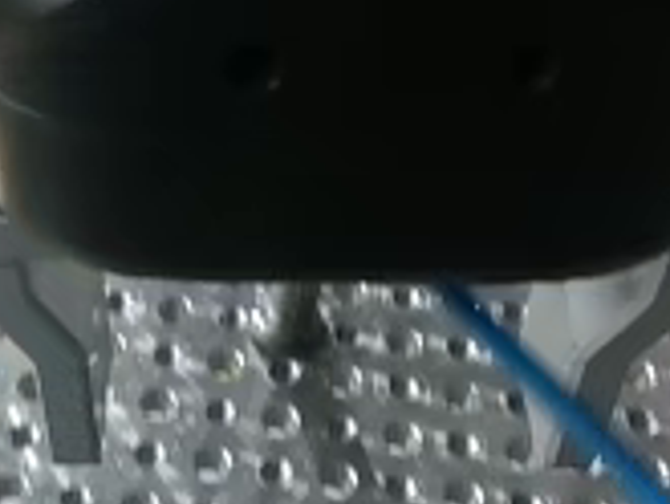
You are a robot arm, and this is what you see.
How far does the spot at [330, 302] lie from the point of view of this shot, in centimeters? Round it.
31 centimeters
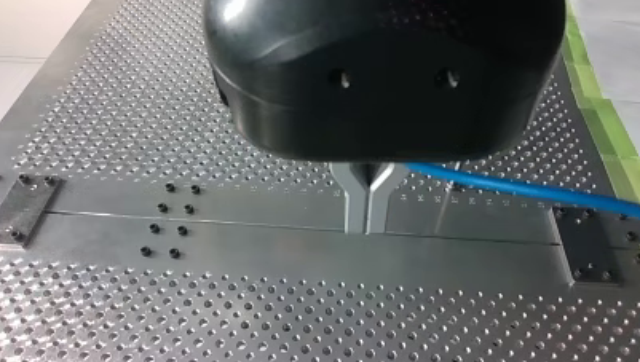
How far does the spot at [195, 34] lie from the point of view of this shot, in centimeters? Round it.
80 centimeters
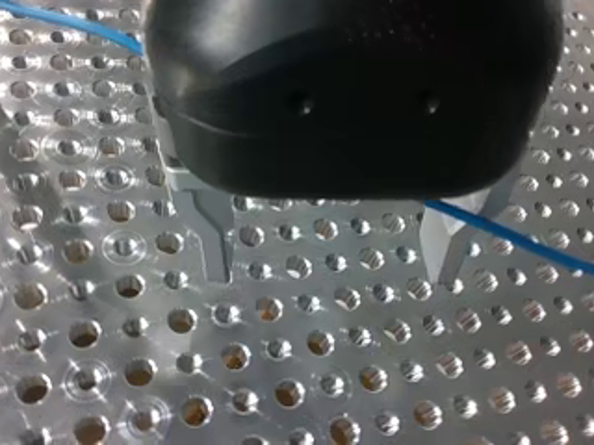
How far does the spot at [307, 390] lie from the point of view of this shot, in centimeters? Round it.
17 centimeters
